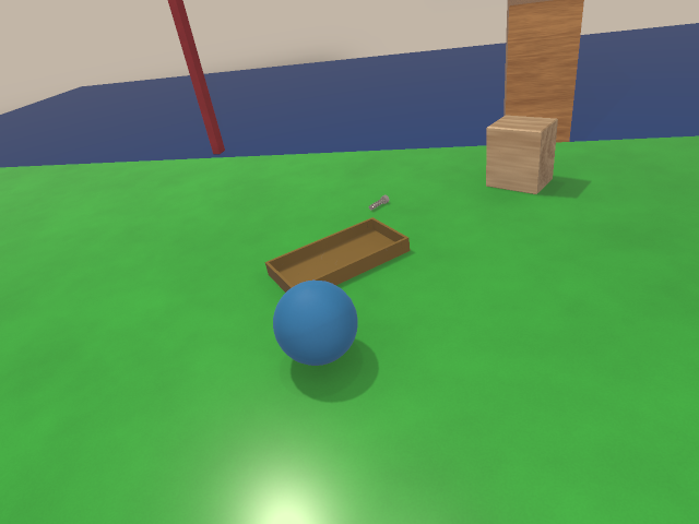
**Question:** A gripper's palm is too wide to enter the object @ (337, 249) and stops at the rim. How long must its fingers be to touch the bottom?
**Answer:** 0.008 m.

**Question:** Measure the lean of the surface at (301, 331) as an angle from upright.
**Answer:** 28°.

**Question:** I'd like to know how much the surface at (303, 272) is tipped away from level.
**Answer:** 0°.

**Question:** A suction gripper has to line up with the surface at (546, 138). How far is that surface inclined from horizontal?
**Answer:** 90°.

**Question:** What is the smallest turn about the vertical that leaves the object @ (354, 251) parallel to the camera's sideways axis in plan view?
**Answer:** 32°.

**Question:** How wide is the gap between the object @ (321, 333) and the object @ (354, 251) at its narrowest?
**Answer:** 0.029 m.

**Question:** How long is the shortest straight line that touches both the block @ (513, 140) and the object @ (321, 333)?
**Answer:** 0.188 m.

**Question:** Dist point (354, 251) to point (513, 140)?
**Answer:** 0.141 m.

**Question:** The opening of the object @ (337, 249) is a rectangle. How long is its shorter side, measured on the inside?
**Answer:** 0.037 m.

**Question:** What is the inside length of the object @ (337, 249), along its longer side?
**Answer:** 0.079 m.

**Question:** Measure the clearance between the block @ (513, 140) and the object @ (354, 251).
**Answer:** 0.101 m.

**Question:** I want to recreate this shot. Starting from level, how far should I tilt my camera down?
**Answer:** 31°.

